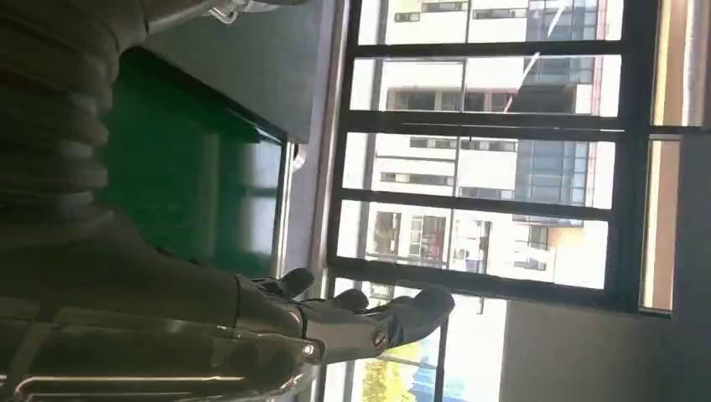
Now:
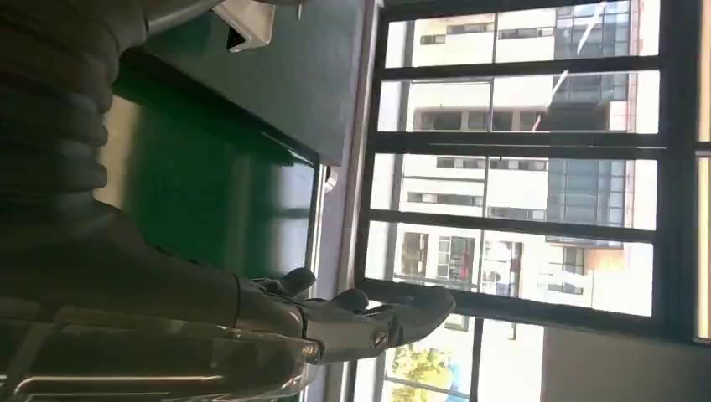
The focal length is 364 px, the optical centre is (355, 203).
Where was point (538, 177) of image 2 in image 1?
[507, 157]
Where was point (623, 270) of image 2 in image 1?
[582, 246]
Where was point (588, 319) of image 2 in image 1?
[549, 293]
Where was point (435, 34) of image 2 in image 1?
[410, 12]
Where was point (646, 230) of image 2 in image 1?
[603, 209]
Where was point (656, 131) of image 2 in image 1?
[615, 115]
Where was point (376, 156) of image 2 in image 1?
[349, 135]
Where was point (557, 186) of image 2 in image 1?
[525, 167]
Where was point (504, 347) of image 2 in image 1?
[472, 321]
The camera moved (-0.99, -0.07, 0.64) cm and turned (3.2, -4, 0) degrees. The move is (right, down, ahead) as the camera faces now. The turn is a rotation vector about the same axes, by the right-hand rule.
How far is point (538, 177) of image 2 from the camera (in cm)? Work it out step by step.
In image 1: (507, 157)
Lens distortion: small
Corrected for the turn = (507, 157) rotated by (-3.2, 4, 0) degrees = (537, 176)
Parallax in x = 537 - 538 = -1 px, too small to triangulate
Depth by eye ≈ 228.7 cm
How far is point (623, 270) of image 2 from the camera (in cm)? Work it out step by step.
In image 1: (582, 246)
Lens distortion: small
Corrected for the turn = (582, 246) rotated by (-3.2, 4, 0) degrees = (621, 269)
Parallax in x = 621 - 623 = -2 px, too small to triangulate
Depth by eye ≈ 209.6 cm
